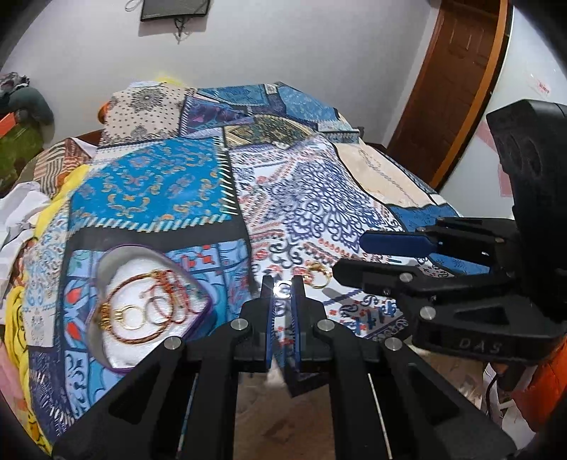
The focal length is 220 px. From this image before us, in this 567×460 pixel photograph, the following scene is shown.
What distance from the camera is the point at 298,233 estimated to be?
0.585ft

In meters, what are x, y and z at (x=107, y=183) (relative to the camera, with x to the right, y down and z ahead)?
(-0.220, -0.056, 0.202)

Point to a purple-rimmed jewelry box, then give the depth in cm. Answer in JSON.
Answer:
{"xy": [106, 269], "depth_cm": 12.9}

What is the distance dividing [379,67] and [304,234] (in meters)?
1.977

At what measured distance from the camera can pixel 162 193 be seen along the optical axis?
22.7cm

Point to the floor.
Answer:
(284, 418)

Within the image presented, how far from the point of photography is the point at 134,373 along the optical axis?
4.6 centimetres

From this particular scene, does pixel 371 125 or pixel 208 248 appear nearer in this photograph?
pixel 208 248

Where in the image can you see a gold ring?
(317,276)

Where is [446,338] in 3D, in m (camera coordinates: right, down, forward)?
(0.055, 0.037, 0.051)

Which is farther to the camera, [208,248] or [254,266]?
[208,248]

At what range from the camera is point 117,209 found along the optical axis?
189 millimetres

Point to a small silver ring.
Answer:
[282, 287]

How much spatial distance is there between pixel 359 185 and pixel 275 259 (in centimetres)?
17.2

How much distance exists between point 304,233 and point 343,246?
0.035 metres

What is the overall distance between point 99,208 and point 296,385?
250 mm

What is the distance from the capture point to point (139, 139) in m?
0.399

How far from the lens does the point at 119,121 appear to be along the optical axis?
0.381 m

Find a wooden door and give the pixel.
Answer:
(457, 81)

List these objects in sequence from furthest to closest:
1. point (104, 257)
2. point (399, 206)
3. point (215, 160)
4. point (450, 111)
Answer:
point (450, 111) > point (215, 160) > point (399, 206) > point (104, 257)

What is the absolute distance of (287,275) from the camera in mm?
154

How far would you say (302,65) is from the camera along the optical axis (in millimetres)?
1212
